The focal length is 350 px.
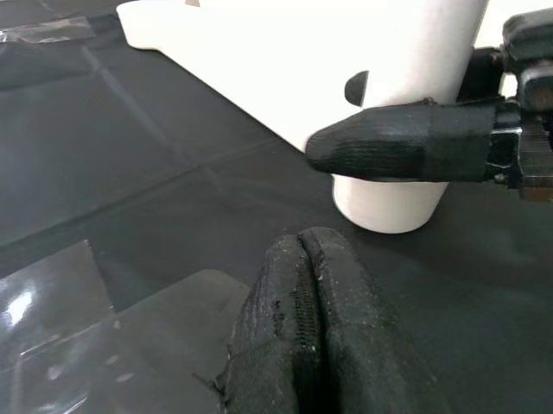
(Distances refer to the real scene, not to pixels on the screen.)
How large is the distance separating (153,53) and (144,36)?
0.060 feet

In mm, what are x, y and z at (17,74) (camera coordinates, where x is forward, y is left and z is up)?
(327, 246, 124)

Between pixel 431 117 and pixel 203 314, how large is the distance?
0.11 metres

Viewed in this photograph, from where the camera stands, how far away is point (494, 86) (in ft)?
0.46

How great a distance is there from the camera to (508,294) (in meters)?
0.15

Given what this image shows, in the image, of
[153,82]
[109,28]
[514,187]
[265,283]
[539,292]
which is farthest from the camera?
[109,28]

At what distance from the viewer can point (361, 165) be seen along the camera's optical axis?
12.5 centimetres

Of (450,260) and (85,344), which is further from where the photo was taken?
(450,260)

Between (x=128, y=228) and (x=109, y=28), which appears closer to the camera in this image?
(x=128, y=228)

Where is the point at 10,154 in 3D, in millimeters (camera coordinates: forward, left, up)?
(232, 179, 34)

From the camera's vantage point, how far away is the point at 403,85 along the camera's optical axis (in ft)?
0.43

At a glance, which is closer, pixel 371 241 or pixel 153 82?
pixel 371 241

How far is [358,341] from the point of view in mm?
59

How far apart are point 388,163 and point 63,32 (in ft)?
1.50

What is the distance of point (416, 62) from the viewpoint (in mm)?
124

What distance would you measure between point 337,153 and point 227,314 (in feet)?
0.26

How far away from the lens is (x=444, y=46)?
0.12m

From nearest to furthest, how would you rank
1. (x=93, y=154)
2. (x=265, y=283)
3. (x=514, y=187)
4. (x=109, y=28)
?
(x=265, y=283)
(x=514, y=187)
(x=93, y=154)
(x=109, y=28)

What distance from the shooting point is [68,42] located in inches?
15.21

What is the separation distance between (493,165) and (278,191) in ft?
0.37

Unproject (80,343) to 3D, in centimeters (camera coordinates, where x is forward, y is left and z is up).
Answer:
(13.6, 7.8, -5.4)

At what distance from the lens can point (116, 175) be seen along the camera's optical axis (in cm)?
21.4

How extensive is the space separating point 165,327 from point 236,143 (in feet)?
0.44
